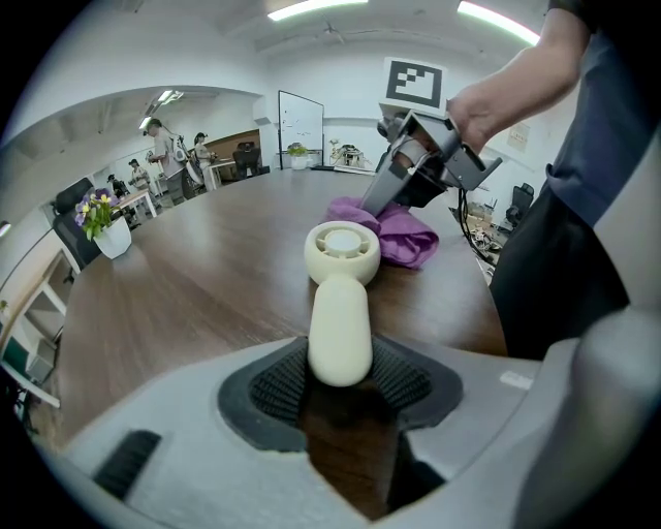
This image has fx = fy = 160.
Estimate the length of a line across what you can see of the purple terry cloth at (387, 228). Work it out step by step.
Actual span ≈ 13.5 cm
Opposite edges: (340, 197), (429, 256)
Apparent span = √((429 − 340)² + (256 − 197)²) = 107 px
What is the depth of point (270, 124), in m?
2.701
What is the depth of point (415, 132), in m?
0.122
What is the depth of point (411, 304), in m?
0.141
